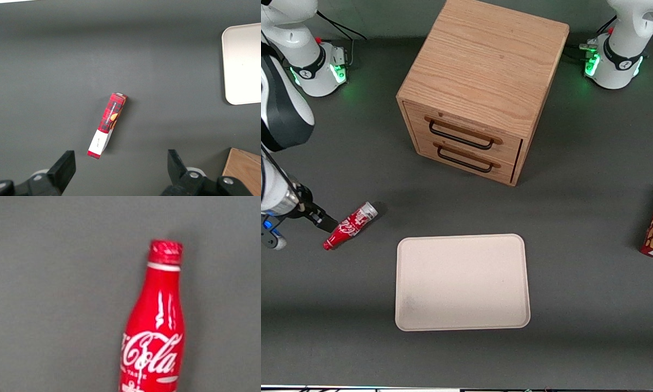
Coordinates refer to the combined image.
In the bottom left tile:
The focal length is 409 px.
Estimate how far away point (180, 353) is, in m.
0.33
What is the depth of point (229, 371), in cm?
37.9
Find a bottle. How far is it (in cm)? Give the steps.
Position in the image: (151, 362)
Edge pixels: (122, 347), (183, 355)
Apparent span = √((183 - 122)² + (355 - 347)²) = 62 px
Actual span ≈ 4.9 cm
Depth = focal length · actual span / apparent span = 409 · 4.9 / 62 = 32.3 cm
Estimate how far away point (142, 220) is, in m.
0.35
